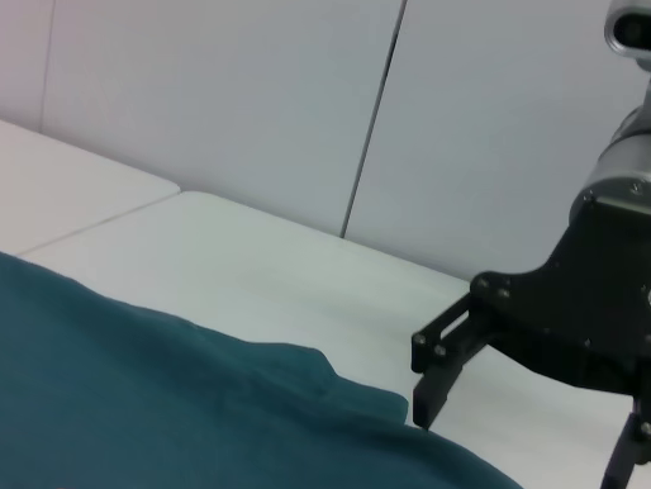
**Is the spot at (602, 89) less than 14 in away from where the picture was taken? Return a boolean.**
false

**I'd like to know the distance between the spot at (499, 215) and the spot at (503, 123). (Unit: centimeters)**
9.2 cm

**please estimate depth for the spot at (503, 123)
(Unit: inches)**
30.0 in

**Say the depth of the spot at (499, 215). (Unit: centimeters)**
78.6 cm

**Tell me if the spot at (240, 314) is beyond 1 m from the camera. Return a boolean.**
false

